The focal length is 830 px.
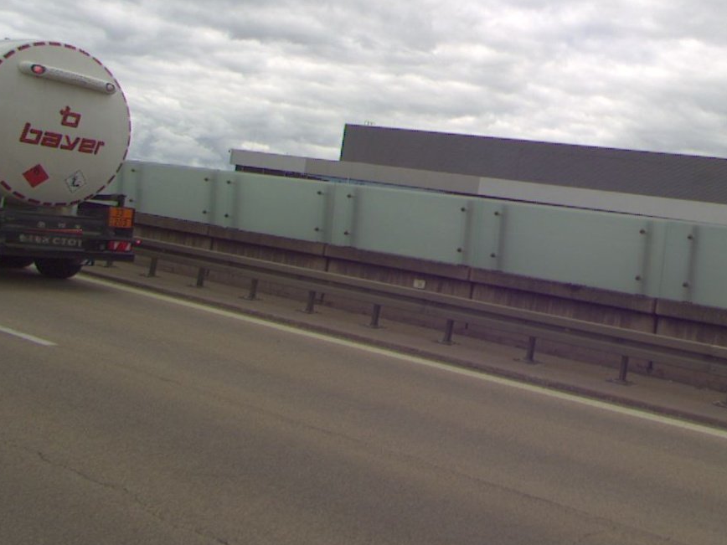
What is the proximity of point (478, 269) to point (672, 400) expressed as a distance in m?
4.13

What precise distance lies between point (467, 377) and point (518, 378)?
68 cm

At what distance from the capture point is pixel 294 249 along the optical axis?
48.3 feet

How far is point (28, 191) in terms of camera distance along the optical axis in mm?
11783

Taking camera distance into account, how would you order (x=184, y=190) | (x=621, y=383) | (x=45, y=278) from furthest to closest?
(x=184, y=190) → (x=45, y=278) → (x=621, y=383)

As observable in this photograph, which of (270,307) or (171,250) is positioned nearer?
(270,307)

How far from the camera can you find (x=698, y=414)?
8132mm

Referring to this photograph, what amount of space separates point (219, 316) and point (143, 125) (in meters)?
2.95

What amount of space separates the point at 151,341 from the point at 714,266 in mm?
6679

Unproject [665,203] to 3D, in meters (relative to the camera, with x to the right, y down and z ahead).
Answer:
(25.00, -5.47, 65.52)

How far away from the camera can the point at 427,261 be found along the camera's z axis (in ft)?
42.0

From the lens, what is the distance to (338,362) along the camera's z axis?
30.5 ft

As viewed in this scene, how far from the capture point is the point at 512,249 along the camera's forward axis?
11.9 meters

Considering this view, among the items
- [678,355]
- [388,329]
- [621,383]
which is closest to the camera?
[678,355]

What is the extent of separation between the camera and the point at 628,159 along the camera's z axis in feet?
247

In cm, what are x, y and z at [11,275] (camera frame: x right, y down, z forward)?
(-535, 3, 1418)

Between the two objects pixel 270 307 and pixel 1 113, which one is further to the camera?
pixel 270 307

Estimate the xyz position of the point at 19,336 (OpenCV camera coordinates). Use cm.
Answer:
(-326, 59, 887)

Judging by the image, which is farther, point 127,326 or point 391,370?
point 127,326

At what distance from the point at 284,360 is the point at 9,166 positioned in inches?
195

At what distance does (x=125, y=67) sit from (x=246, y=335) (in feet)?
14.5

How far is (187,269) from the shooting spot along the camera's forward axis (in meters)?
16.8

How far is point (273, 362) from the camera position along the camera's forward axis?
894 centimetres
